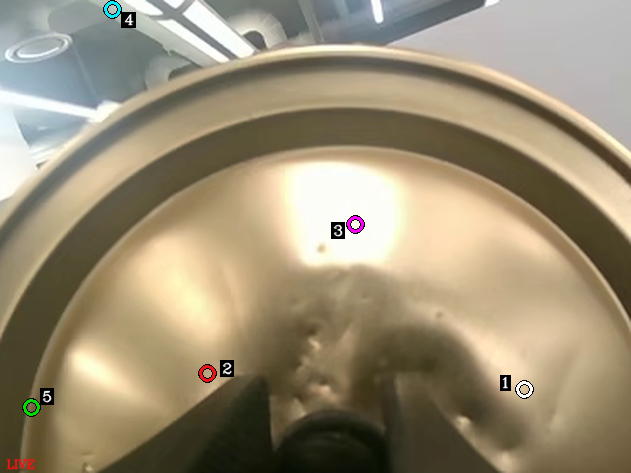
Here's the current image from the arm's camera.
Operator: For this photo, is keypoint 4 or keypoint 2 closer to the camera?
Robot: keypoint 2
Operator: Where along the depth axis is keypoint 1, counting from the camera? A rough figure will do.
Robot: about 14 centimeters
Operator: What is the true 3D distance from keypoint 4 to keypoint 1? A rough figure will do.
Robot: about 392 centimeters
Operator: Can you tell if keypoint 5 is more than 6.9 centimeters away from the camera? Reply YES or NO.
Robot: YES
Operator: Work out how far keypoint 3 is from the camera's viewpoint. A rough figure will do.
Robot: about 15 centimeters
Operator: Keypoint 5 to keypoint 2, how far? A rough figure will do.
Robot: about 4 centimeters
